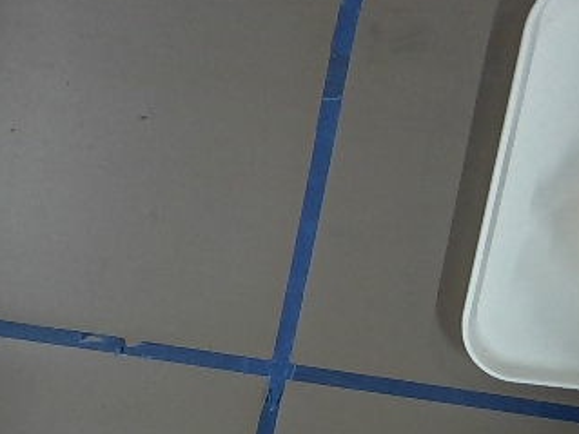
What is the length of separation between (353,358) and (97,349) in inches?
5.63

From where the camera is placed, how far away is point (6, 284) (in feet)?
1.49

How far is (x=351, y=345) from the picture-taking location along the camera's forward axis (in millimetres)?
469

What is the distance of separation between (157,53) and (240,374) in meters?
0.18

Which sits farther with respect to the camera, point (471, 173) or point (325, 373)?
point (325, 373)

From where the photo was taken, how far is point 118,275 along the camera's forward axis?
1.489ft

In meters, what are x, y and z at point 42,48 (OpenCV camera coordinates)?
(-0.122, -0.084, 0.420)

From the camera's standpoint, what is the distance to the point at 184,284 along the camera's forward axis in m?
0.46

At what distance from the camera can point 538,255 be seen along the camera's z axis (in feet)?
1.50

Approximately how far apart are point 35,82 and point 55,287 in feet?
0.36

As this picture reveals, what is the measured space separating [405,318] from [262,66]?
158 mm

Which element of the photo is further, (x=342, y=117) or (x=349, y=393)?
(x=349, y=393)

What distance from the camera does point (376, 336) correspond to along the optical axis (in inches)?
18.42

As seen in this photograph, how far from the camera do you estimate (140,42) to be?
0.42m

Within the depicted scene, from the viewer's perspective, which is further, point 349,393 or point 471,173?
point 349,393

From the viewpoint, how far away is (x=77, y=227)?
446mm

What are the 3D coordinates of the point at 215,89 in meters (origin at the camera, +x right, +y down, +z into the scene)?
(-0.038, -0.064, 0.428)

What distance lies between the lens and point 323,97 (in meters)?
0.43

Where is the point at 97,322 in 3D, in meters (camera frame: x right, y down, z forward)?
(-0.106, 0.058, 0.462)

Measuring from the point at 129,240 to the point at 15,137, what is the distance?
0.08 meters

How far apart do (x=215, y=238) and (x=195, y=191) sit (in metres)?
0.03
